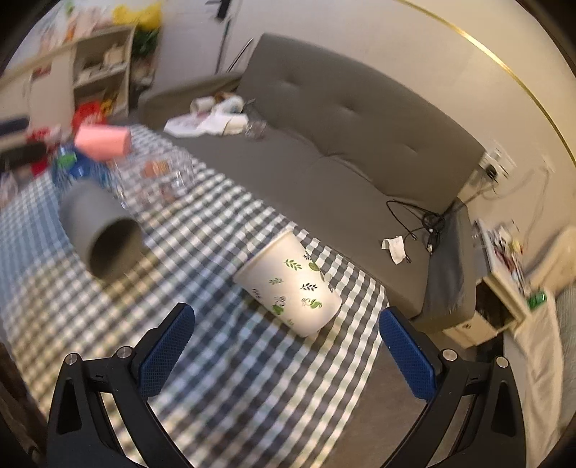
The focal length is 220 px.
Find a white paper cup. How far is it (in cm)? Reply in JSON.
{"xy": [283, 278], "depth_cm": 17.6}
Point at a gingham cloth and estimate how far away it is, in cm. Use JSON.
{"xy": [252, 394], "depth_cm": 16.1}
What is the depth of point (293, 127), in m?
0.93
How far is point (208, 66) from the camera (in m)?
1.06
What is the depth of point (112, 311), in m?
0.16
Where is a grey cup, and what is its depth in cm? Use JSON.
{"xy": [99, 246], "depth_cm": 16.8}
